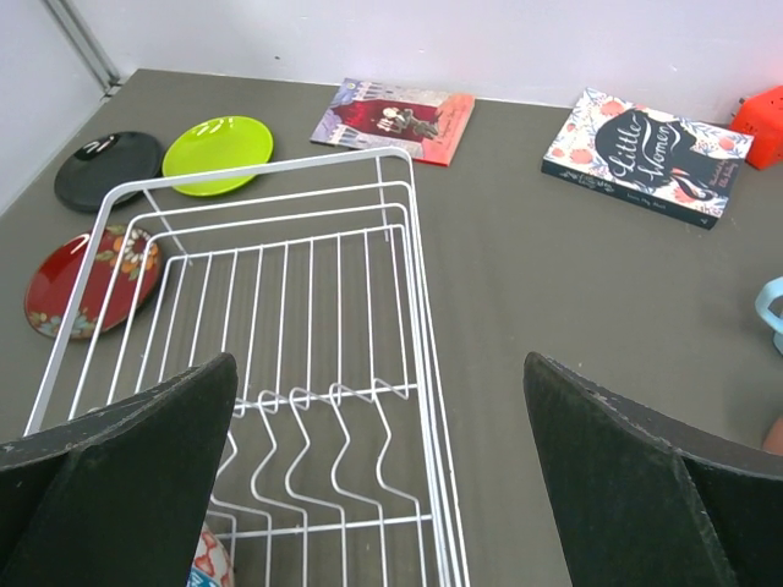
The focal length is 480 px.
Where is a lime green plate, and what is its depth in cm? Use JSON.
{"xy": [226, 141], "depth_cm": 66.8}
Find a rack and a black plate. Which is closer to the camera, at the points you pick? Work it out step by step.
Rack: at (302, 284), depth ≈ 53.1 cm
Black plate: at (113, 159), depth ≈ 66.3 cm
Depths: 53.1 < 66.3
Closer to the camera: rack
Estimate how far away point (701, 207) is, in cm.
50.8
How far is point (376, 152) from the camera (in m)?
0.474
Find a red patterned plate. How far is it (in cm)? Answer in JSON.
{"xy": [53, 281], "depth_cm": 55.9}
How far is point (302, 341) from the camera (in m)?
0.492
